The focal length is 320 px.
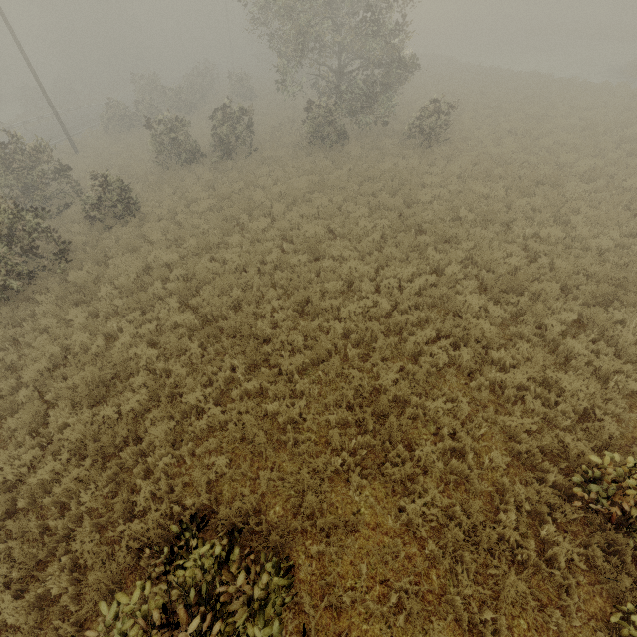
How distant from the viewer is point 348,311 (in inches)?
353

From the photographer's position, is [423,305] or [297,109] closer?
[423,305]

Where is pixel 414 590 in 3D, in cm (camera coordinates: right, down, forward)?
(127, 359, 420)

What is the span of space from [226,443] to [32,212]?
1075 centimetres

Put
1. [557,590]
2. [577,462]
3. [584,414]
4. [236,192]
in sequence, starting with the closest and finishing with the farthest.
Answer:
[557,590] < [577,462] < [584,414] < [236,192]

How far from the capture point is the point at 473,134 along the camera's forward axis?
18.5 metres

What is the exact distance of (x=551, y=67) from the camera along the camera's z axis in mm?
33875

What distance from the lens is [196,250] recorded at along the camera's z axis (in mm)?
11344

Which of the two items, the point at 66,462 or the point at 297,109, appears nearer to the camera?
the point at 66,462

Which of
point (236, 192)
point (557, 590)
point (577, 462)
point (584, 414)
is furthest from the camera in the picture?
point (236, 192)

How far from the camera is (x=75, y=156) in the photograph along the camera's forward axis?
22.7 metres

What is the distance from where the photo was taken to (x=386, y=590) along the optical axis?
464cm

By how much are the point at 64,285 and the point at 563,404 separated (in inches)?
580

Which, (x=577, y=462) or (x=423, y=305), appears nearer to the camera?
(x=577, y=462)

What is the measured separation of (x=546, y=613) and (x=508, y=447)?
7.61 feet

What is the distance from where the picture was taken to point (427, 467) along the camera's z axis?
226 inches

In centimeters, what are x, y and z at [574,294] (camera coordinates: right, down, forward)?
(677, -64, 841)

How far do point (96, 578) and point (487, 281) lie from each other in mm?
9942

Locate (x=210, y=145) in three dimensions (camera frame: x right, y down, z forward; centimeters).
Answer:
(-668, -1068, 1970)

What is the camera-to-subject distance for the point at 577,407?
609 cm
